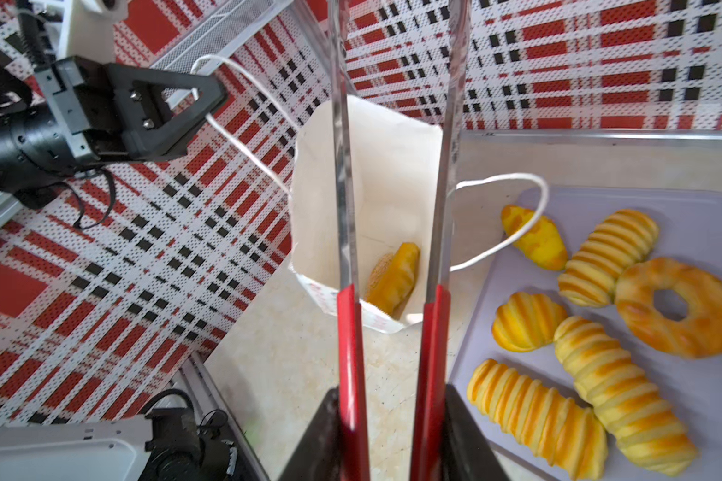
### Which side edge, left or right, could the croissant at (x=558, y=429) reach with the shorter sideways trip?
right

### One statement says the croissant is right of the image centre; another says it is left. Which should be accepted, the first or the second?
the first

